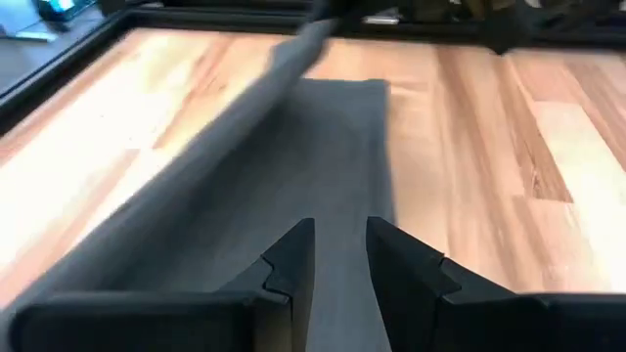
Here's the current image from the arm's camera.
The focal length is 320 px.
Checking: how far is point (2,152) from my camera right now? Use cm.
25.7 centimetres
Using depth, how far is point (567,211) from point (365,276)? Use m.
0.146 metres
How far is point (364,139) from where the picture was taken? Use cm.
25.7 centimetres
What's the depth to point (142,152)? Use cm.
25.4 centimetres
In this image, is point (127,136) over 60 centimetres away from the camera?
No
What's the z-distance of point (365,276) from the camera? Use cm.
18.3 centimetres
